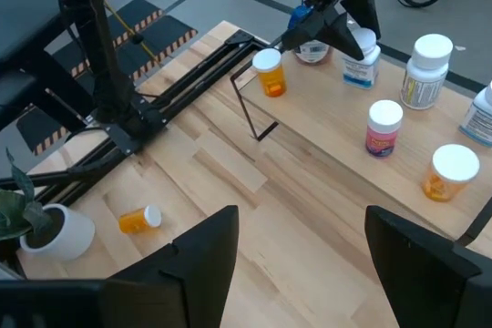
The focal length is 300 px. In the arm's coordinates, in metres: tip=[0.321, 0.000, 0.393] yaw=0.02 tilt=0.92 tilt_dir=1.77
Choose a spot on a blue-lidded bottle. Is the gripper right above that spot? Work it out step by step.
Blue-lidded bottle: pixel (312, 53)
Spot straight below the gripper: (344, 311)
Gap right in the image ≈ -0.004 m
Gap up in the image ≈ 0.372 m
Image right, in the arm's axes = (cos(yaw), sin(yaw)) = (cos(0.02), sin(0.02)) = (1.000, 0.020)
Image up, in the arm's axes = (-sin(yaw), cos(yaw)) = (-0.020, 1.000)
Move = gap right × image right + gap up × image up = -0.004 × (1.000, 0.020) + 0.372 × (-0.020, 1.000) = (-0.011, 0.372) m
Target = tip + move = (0.321, 0.000) + (-0.011, 0.372) = (0.310, 0.372) m
Distance to move = √((-0.011)² + 0.372²) = 0.372 m
Lined up (within 0.02 m)? 0.372 ≥ 0.02, so no
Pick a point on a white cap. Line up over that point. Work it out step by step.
White cap: pixel (432, 46)
Spot straight below the gripper: (344, 311)
Gap right in the image ≈ 0.141 m
Gap up in the image ≈ 0.264 m
Image right, in the arm's axes = (cos(yaw), sin(yaw)) = (cos(0.02), sin(0.02)) = (1.000, 0.020)
Image up, in the arm's axes = (-sin(yaw), cos(yaw)) = (-0.020, 1.000)
Move = gap right × image right + gap up × image up = 0.141 × (1.000, 0.020) + 0.264 × (-0.020, 1.000) = (0.136, 0.267) m
Target = tip + move = (0.321, 0.000) + (0.136, 0.267) = (0.457, 0.267) m
Distance to move = √(0.136² + 0.267²) = 0.300 m
Lined up to begin with (within 0.02 m)? 0.300 ≥ 0.02, so no
